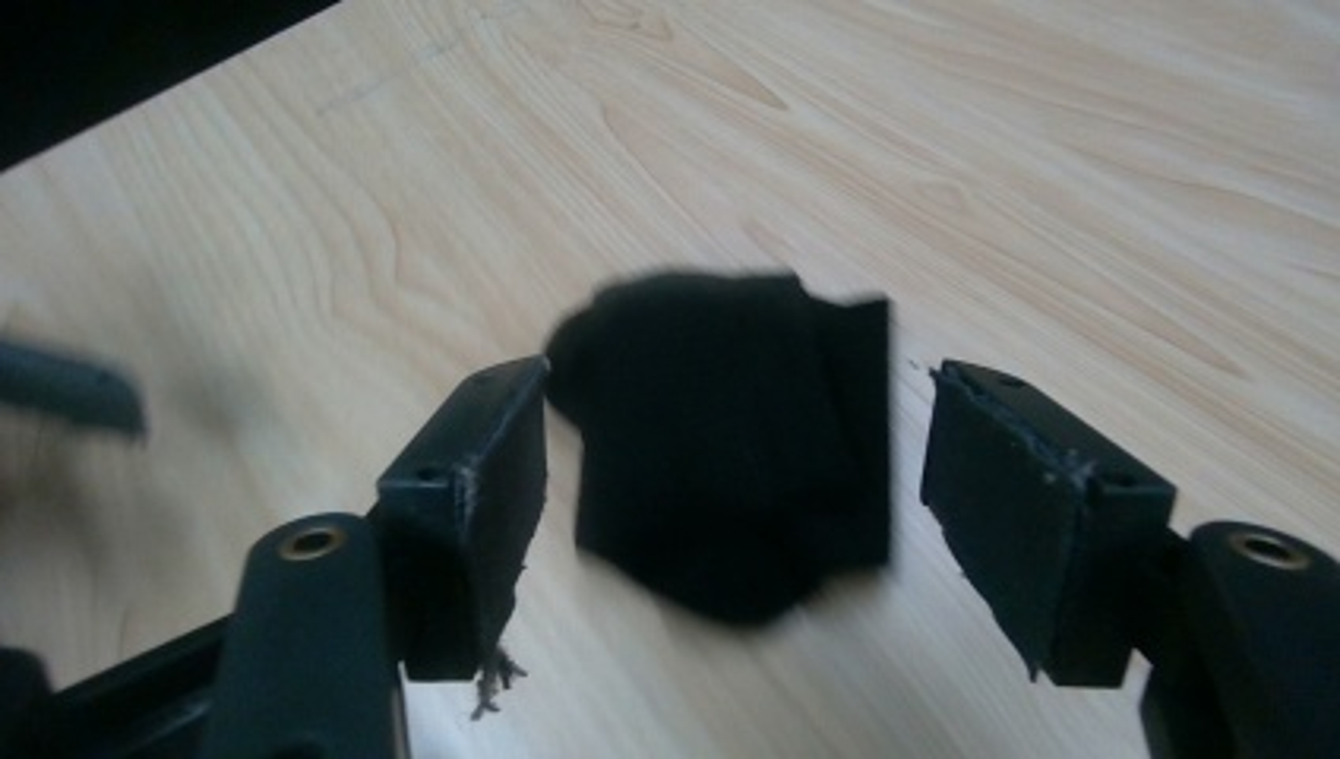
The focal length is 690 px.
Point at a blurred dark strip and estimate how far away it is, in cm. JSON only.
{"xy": [61, 387], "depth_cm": 17.6}
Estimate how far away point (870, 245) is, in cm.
23.4
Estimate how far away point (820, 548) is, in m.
0.170
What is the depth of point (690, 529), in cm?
16.8
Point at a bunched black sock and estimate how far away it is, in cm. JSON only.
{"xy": [728, 434], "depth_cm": 17.3}
